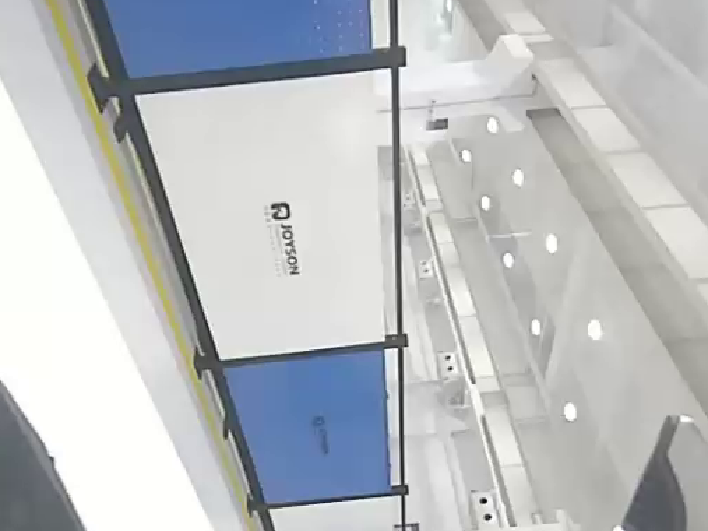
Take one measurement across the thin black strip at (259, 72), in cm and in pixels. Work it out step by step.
Physical size ≈ 86.1 cm
Edge pixels: (110, 89), (406, 56)
Size in the image = sqrt((406 - 110)^2 + (89 - 56)^2) = 298 px
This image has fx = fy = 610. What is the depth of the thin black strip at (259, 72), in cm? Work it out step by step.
Distance = focal length * physical size / size in the image = 610 * 86.1 / 298 = 176.2 cm
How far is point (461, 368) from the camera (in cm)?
532.5
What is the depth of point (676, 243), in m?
4.218
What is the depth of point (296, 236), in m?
1.987
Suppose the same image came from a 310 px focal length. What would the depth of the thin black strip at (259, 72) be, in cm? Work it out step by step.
Distance = focal length * physical size / size in the image = 310 * 86.1 / 298 = 89.6 cm
